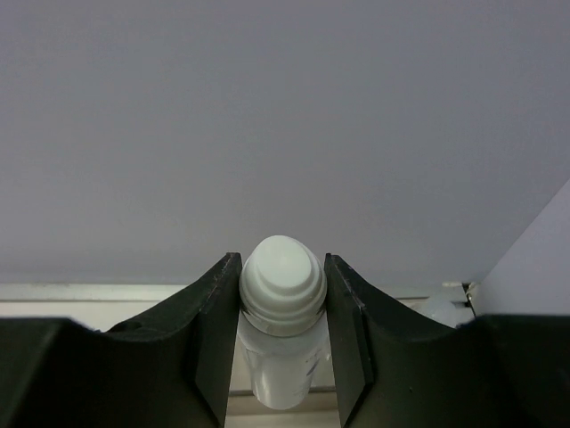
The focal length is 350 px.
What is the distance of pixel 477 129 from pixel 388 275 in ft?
0.69

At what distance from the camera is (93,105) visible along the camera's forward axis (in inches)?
9.83

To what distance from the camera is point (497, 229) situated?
36.7 centimetres

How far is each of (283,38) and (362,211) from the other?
0.18 m

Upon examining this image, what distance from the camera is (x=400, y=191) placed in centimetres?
32.2

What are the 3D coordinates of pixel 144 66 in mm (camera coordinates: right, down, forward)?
(-90, -96, 229)

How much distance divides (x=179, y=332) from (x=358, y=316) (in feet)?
0.13

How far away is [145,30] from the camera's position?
0.21m

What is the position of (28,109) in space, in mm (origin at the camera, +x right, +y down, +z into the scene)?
(-183, -74, 250)

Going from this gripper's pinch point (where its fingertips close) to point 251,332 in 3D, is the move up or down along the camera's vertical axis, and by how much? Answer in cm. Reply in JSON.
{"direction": "down", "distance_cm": 2.6}

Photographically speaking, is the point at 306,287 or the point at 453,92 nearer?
the point at 306,287

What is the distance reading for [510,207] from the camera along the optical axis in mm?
341

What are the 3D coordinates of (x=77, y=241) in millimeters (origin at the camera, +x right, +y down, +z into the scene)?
(-217, 30, 368)

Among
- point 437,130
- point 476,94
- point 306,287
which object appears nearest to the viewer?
point 306,287

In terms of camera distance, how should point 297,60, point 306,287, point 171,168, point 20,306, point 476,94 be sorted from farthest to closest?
point 20,306 → point 171,168 → point 476,94 → point 297,60 → point 306,287

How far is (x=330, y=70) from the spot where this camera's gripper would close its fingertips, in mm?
148

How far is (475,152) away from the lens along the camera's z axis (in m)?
0.29

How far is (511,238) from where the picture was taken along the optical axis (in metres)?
0.38

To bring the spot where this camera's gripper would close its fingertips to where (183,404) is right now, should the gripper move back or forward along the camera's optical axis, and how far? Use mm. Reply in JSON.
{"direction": "back", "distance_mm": 82}

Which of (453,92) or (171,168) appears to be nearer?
(453,92)

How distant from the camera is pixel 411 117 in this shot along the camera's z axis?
26.4 centimetres

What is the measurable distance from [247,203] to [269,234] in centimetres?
5.0

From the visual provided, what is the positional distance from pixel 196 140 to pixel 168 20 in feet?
0.29

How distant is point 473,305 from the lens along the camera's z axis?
42.3cm

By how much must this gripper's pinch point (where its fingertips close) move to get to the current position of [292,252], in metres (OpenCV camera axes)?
(0.004, -0.006, -0.016)

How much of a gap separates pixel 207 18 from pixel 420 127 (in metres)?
0.17

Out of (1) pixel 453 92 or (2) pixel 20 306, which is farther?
(2) pixel 20 306
